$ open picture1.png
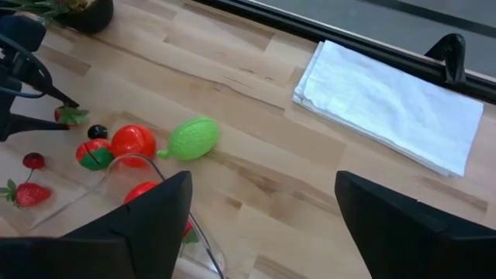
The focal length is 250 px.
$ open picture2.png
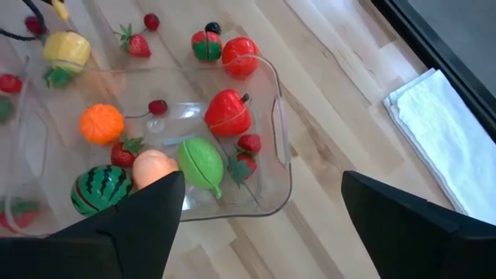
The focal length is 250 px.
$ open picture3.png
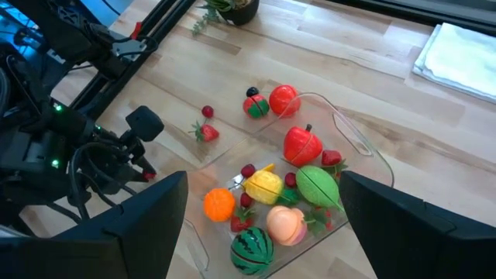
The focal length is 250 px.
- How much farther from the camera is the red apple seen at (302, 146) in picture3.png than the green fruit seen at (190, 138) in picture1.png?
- 6.8 cm.
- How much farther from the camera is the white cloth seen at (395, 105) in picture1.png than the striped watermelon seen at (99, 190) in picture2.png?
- 8.5 cm.
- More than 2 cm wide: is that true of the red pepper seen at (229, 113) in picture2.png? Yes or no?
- Yes.
